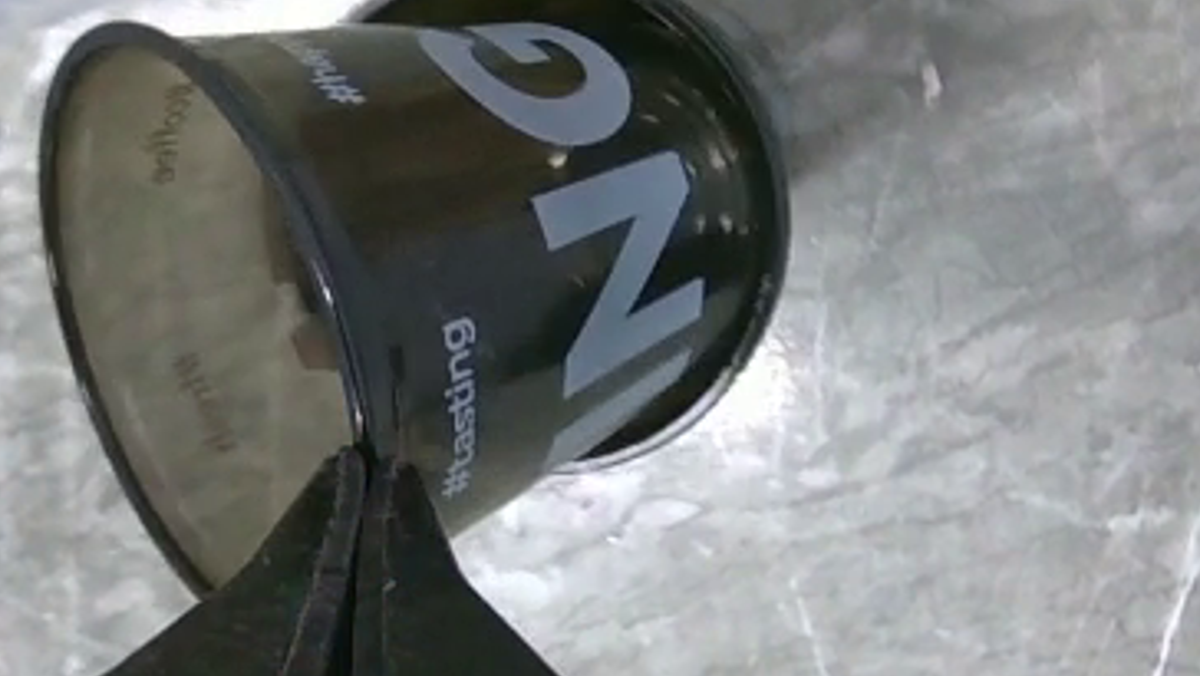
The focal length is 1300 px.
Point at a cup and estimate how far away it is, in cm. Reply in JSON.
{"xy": [466, 232], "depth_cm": 15.5}
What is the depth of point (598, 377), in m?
0.176
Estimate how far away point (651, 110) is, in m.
0.195
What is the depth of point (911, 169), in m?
0.282
